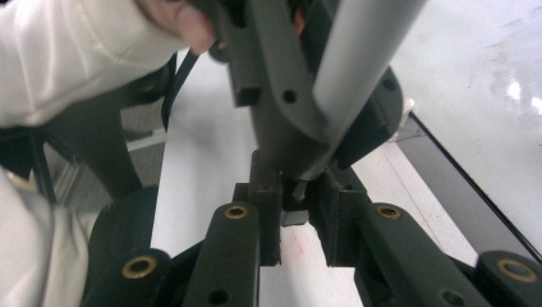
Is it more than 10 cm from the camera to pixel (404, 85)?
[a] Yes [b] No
a
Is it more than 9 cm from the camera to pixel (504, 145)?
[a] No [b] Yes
b
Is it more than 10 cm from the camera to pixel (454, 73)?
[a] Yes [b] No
a
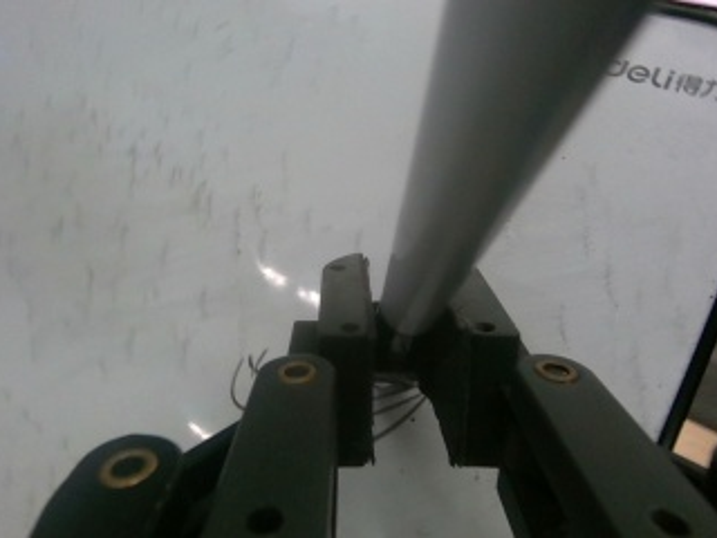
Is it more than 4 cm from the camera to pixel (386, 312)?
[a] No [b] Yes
b
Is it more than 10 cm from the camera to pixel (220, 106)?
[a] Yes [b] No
a
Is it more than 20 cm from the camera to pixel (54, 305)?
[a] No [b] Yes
a
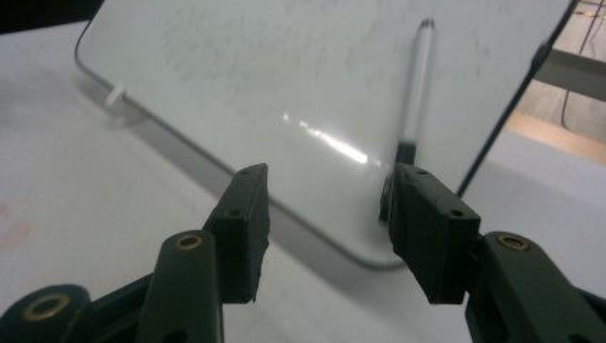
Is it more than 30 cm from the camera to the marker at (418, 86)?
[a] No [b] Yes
a
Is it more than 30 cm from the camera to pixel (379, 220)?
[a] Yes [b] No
b
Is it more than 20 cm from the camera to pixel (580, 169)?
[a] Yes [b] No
a
